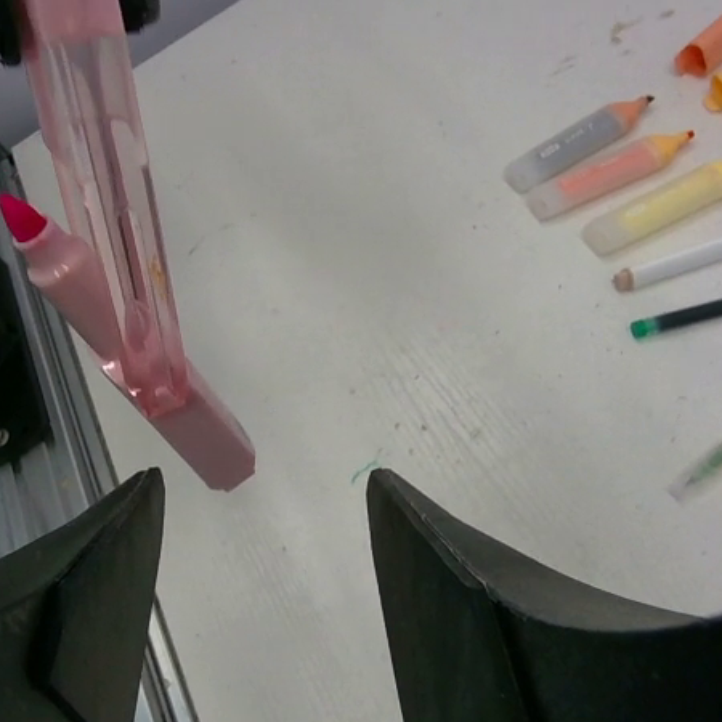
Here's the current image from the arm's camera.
1. Which side of the pink highlighter at pixel (66, 21) is the yellow highlighter at pixel (711, 182) on, left or right?
1. right 2. left
1
2. To stop the yellow highlighter at pixel (711, 182) from being pushed sideways into the pink highlighter at pixel (66, 21), which side of the yellow highlighter at pixel (711, 182) should a stopper go on, right or left, as the camera sees it?
1. right 2. left
2
3. Suppose you skip the pink highlighter at pixel (66, 21) except when it is farther from the camera than the yellow highlighter at pixel (711, 182). Do you skip the pink highlighter at pixel (66, 21)?
1. yes 2. no
1
